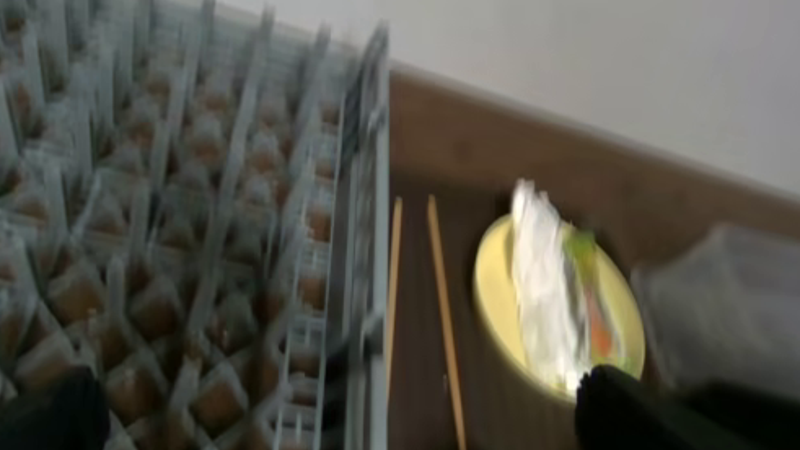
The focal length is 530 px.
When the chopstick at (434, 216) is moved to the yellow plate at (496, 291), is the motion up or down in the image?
down

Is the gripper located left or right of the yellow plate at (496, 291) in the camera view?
left

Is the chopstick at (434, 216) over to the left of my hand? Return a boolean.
False

